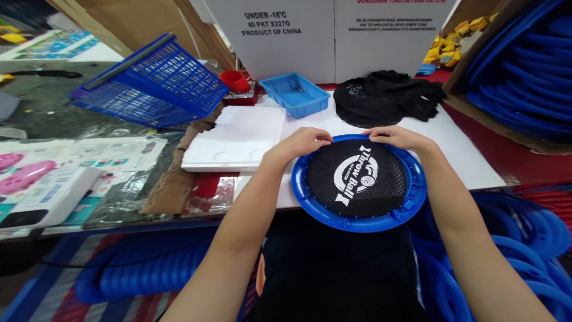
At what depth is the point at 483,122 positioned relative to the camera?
0.282 m

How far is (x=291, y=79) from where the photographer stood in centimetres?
52.0

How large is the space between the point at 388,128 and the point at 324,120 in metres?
0.196

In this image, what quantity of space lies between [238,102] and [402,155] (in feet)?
1.748

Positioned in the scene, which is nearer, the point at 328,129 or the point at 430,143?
the point at 430,143

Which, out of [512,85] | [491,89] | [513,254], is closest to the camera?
[512,85]

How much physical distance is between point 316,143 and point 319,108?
0.677 ft

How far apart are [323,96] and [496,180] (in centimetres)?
54.0

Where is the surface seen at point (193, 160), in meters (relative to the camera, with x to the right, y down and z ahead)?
(-0.179, -0.003, 0.408)

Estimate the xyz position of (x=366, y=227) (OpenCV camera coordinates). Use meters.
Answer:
(0.145, 0.165, 0.249)

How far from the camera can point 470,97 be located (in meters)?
0.311

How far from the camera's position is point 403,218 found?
0.233 m

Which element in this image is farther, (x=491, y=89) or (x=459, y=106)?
(x=459, y=106)

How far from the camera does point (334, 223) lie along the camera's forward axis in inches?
10.62

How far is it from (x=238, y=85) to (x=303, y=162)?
414 mm

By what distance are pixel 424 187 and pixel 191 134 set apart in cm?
55.4

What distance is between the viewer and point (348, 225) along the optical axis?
25.9 centimetres

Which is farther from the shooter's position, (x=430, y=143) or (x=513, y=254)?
(x=513, y=254)

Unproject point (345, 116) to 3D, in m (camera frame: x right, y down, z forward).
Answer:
(0.173, -0.175, 0.413)

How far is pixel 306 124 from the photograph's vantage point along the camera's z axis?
0.444 metres

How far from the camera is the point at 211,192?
0.407 metres

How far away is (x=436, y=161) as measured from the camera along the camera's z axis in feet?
0.733

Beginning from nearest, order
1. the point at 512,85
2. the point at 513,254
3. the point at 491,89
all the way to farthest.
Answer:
the point at 512,85
the point at 491,89
the point at 513,254
